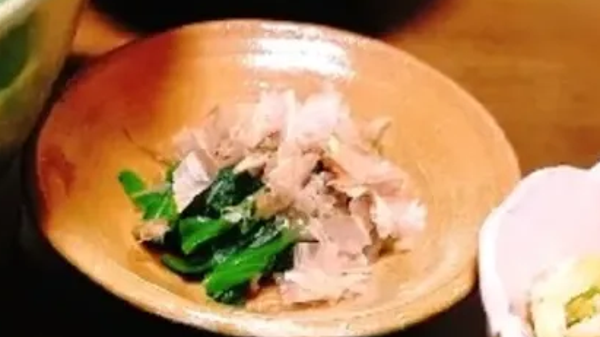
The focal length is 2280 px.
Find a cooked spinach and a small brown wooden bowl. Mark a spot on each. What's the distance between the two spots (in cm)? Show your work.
Cooked spinach: at (215, 232), depth ~ 55.6 cm
Small brown wooden bowl: at (227, 73), depth ~ 60.9 cm
Gap in the image plane ~ 4.9 cm
Depth gap = 60.9 - 55.6 = 5.3 cm
Distance = sqrt(gap in the image plane**2 + depth gap**2) = sqrt(4.9**2 + 5.3**2) = 7.2 cm
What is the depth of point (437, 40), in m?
0.67
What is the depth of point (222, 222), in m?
0.56
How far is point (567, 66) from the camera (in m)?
0.64
